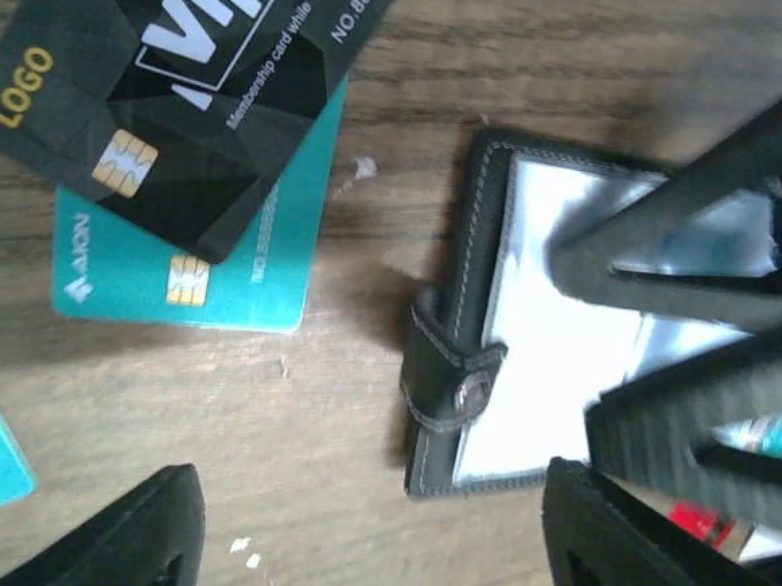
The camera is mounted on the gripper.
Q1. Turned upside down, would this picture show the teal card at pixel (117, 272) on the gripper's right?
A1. yes

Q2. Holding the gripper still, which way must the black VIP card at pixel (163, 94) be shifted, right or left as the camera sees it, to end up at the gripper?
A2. right

